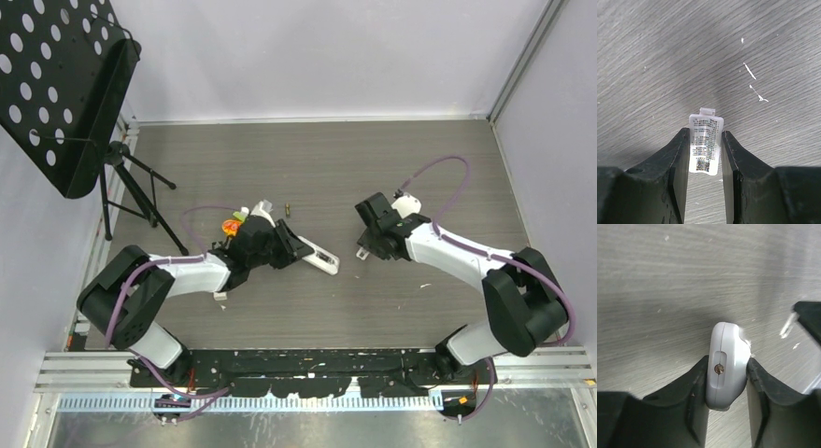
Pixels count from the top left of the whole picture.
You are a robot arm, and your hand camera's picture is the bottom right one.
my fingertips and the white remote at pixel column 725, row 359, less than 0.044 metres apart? Yes.
